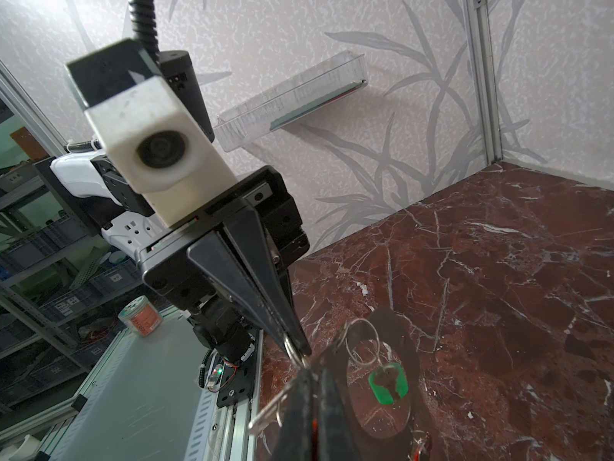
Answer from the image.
The photo places the point at (537, 127) at a depth of 59.0 cm.
The depth of the point at (96, 42) is 58.3 cm.
The direct distance between the point at (496, 282) and the point at (96, 42) works out to 91.7 cm.
The distance from the point at (325, 126) to the point at (68, 424) is 92.3 cm.
In terms of distance to the camera, between the point at (496, 282) and the point at (68, 424) the larger belongs to the point at (68, 424).
The segment joining the point at (537, 127) and the point at (83, 413) has a length of 124.6 cm.
